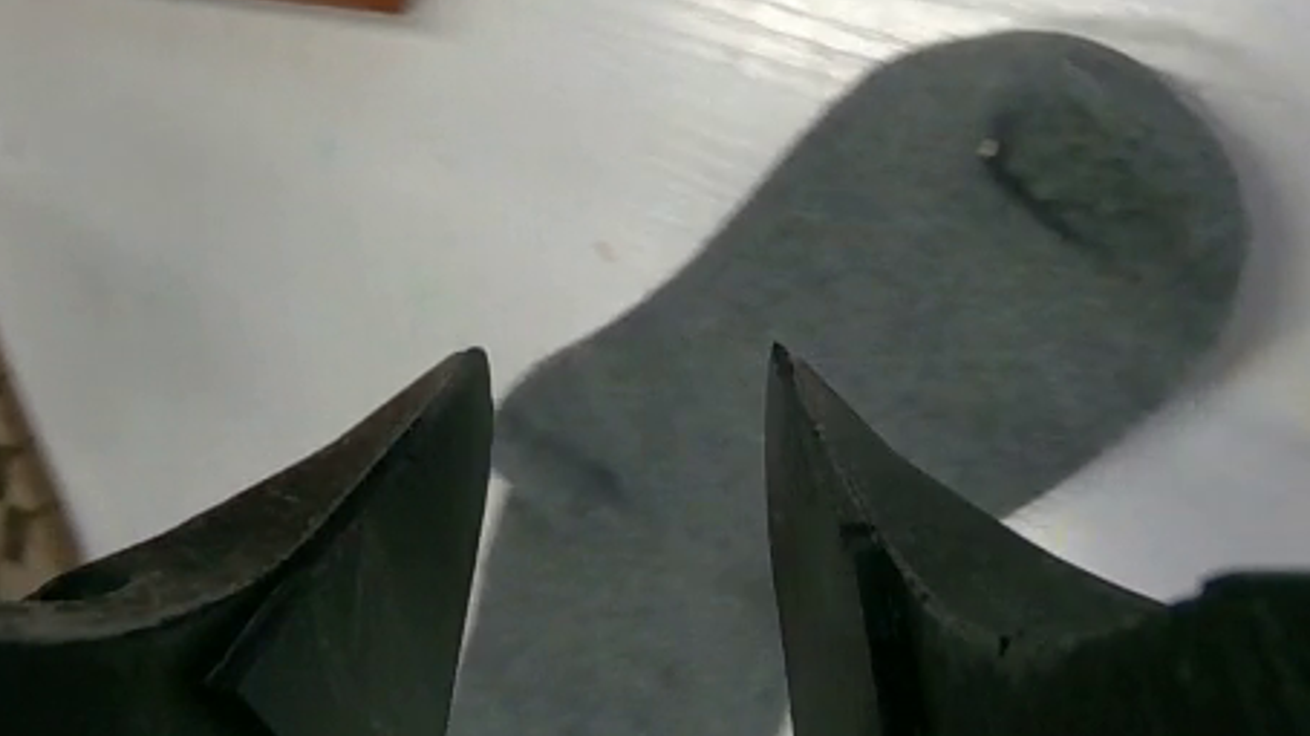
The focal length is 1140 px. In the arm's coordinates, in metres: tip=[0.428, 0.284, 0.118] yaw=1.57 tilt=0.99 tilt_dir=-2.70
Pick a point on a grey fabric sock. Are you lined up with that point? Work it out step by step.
Grey fabric sock: pixel (1002, 241)
Where the gripper would land if it went straight down: (919, 325)
Error right in the picture ≈ 0.019 m
Error up in the picture ≈ 0.018 m
Picture right, in the arm's axes = (cos(yaw), sin(yaw)) = (cos(1.57), sin(1.57)) = (0.001, 1.000)
Picture up, in the arm's axes = (-sin(yaw), cos(yaw)) = (-1.000, 0.001)
Move = error right × picture right + error up × picture up = 0.019 × (0.001, 1.000) + 0.018 × (-1.000, 0.001) = (-0.018, 0.019) m
Target = tip + move = (0.428, 0.284) + (-0.018, 0.019) = (0.410, 0.303) m
Distance to move = √((-0.018)² + 0.019²) = 0.026 m
Lined up (within 0.02 m)? 0.026 ≥ 0.02, so no
